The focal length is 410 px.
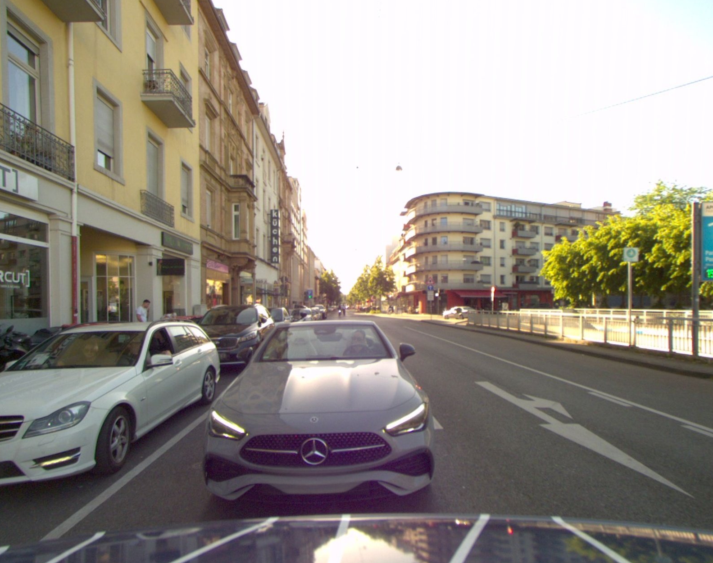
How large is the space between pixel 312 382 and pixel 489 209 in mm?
66161

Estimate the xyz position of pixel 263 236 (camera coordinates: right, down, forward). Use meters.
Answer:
(-7.78, -3.67, 34.18)

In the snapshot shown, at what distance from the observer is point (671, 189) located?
44494mm

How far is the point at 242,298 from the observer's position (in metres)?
30.2

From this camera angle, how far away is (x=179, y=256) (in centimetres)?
1690

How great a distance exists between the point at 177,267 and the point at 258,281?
53.8ft

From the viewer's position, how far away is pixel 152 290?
14211mm

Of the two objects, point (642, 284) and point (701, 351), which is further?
point (642, 284)

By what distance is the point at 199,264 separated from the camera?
18.9 m

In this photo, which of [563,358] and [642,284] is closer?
[563,358]

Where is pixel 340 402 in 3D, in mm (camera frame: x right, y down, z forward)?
(-135, 984, 3271)

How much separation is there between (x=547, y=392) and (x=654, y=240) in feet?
81.9

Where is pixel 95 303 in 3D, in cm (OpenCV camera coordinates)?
(-859, 72, 1320)

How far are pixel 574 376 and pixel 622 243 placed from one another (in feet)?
77.8

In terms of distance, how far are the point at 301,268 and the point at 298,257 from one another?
15.8 feet

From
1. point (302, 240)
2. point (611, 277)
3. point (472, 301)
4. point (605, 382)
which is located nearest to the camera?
point (605, 382)

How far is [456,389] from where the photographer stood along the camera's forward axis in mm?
7833

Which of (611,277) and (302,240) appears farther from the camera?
(302,240)

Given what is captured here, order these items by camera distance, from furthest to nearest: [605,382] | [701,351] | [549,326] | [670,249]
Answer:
[670,249]
[549,326]
[701,351]
[605,382]

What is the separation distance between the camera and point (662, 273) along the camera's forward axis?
2762 centimetres

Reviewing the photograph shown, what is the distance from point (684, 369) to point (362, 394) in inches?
406

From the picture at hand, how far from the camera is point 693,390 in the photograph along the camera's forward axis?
8.17 meters

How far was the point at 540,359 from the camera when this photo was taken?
40.9 ft
